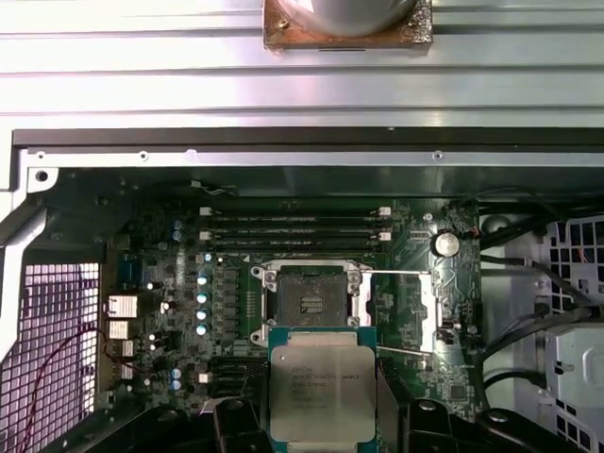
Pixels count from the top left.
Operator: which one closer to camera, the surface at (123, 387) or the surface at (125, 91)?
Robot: surface at (123, 387)
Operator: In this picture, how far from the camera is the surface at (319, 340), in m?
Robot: 0.154
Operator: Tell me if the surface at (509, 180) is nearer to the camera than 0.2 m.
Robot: Nope
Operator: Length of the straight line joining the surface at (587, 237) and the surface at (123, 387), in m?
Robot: 0.381
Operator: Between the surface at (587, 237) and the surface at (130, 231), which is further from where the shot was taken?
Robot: surface at (130, 231)
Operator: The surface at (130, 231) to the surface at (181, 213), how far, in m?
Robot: 0.046
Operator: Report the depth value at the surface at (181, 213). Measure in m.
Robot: 0.325
